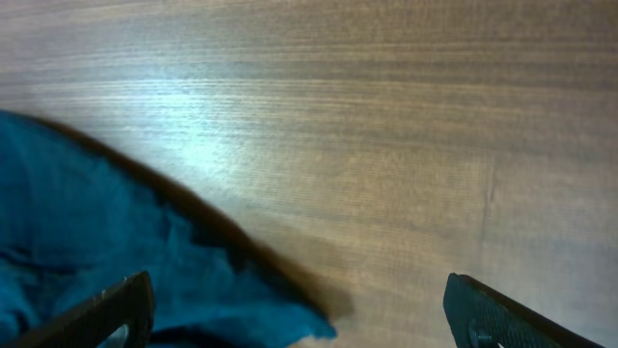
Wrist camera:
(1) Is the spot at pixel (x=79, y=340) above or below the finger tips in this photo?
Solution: below
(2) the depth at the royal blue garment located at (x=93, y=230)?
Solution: approximately 10.1 inches
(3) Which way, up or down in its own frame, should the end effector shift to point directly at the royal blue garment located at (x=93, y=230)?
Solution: down
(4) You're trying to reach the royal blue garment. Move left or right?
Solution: left
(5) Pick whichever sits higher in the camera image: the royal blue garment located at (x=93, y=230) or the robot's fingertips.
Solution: the royal blue garment located at (x=93, y=230)
